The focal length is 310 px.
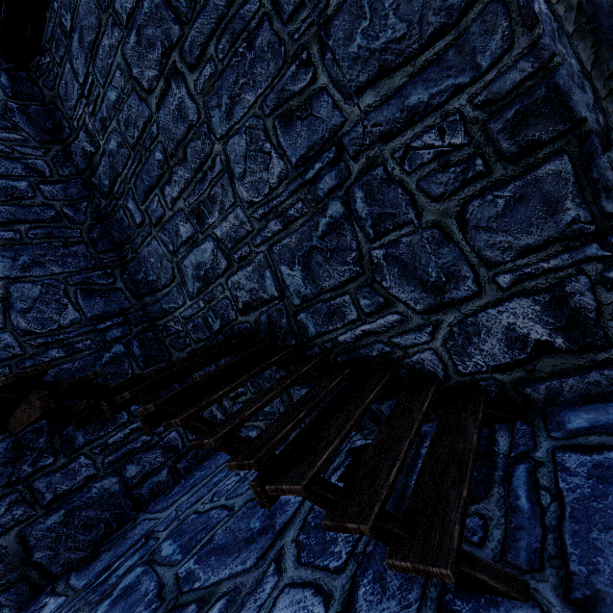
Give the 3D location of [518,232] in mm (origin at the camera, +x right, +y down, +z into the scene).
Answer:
(1578, -554, 2294)

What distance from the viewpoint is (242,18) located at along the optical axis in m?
3.07

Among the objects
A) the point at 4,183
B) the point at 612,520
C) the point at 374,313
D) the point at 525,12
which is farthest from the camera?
the point at 4,183

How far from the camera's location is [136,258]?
5369 mm

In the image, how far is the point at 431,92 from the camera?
2359 millimetres

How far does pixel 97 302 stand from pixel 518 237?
18.8 ft

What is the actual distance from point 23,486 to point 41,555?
32.6 inches

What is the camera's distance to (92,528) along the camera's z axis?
159 inches

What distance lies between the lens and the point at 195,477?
4750 mm

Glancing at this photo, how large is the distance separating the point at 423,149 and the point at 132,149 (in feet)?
14.1

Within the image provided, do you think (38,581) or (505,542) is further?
(38,581)

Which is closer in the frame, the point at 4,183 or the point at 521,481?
the point at 521,481

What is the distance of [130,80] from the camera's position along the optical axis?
4223 mm

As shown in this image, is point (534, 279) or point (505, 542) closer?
point (505, 542)

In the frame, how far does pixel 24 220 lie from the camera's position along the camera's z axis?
15.5 ft

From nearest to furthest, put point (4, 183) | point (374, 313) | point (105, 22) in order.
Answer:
point (374, 313) → point (105, 22) → point (4, 183)

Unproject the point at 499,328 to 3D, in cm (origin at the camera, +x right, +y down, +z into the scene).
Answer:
(159, 18, 253)

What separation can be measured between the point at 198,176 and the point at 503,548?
4505mm

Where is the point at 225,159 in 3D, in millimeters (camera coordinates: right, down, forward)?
(-965, -1756, 3665)

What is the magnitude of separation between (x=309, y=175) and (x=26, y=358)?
14.6 feet

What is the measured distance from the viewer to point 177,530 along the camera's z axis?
3.44 metres

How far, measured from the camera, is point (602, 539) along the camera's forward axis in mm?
1447

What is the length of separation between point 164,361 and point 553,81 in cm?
582
